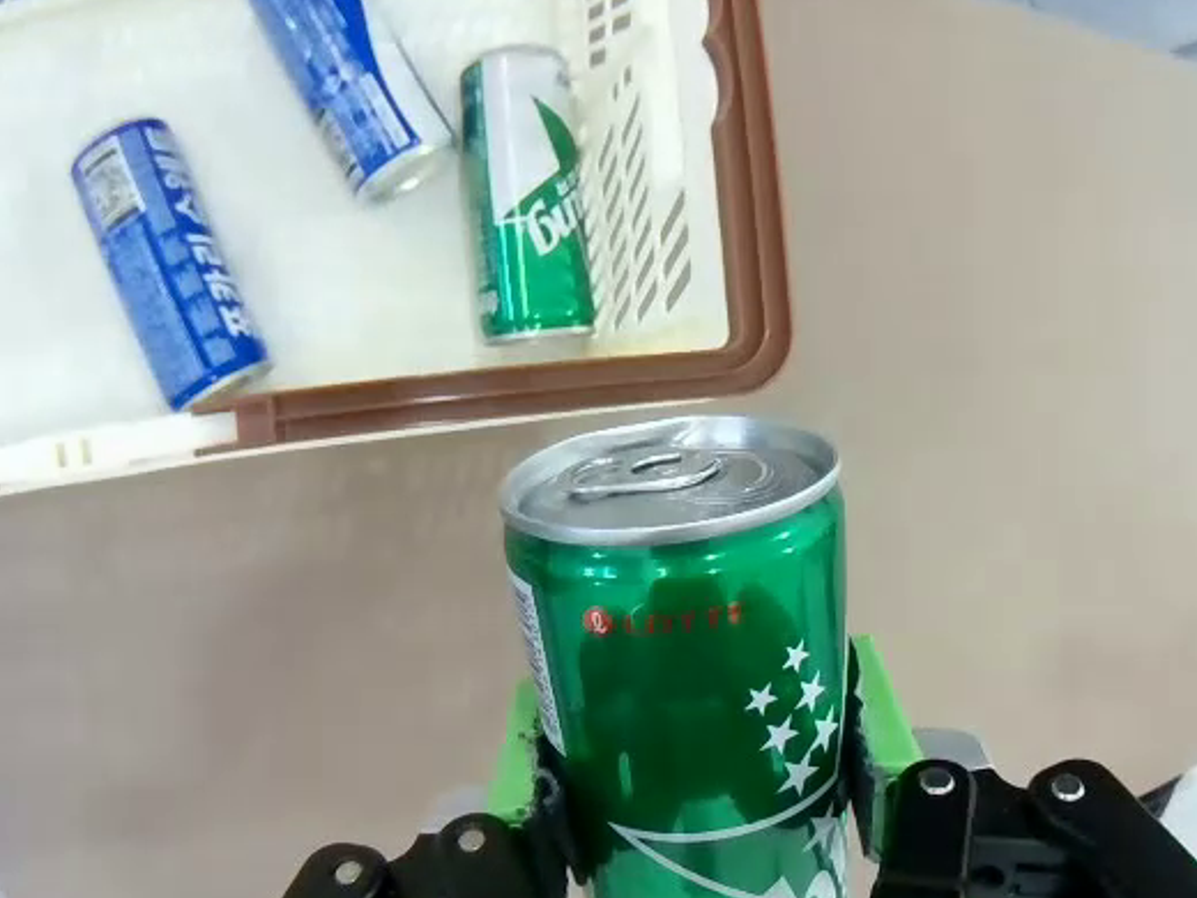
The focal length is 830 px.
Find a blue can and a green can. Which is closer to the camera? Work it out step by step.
Blue can: pixel (134, 185), depth ≈ 28.9 cm
Green can: pixel (671, 544), depth ≈ 10.5 cm
Compare the depths: 10.5 < 28.9
Closer: green can
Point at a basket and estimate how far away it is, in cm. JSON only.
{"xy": [51, 35], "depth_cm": 30.2}
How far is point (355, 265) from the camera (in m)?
0.368
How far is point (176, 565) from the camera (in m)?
0.360
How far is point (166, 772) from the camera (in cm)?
36.6
